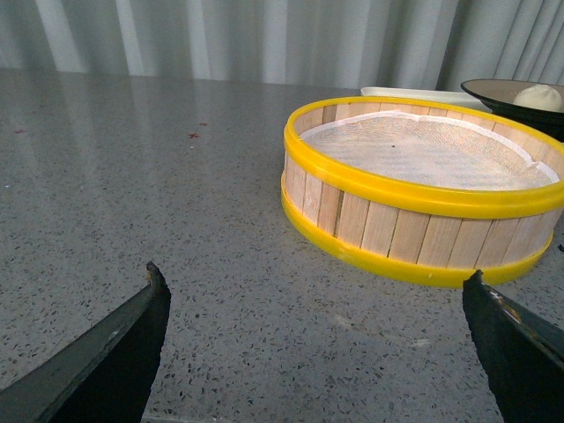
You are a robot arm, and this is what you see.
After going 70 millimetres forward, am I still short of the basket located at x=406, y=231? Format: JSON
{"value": true}
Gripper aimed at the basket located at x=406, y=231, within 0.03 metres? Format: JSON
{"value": false}
